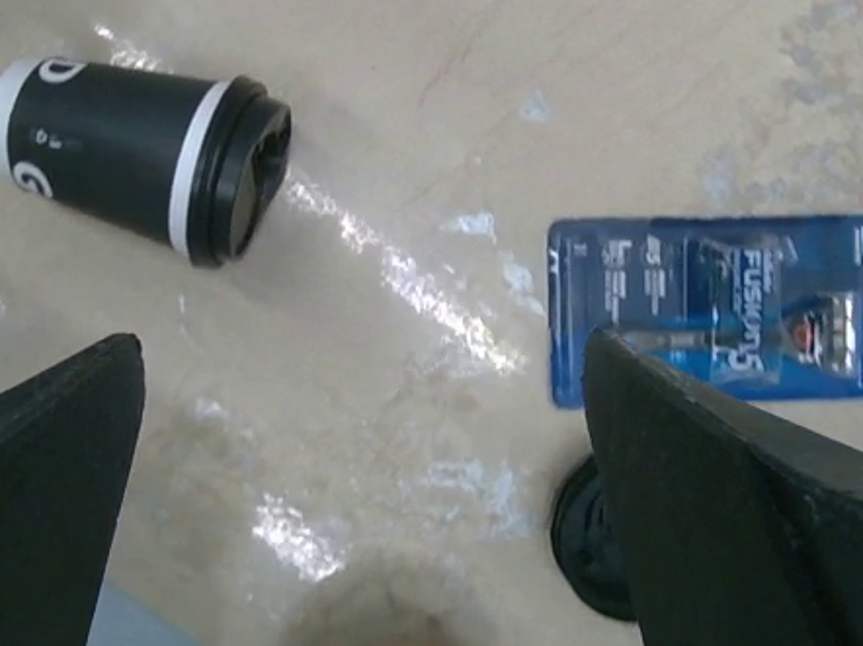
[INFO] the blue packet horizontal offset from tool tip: Right: 0.219 m
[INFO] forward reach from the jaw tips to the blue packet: 0.168 m
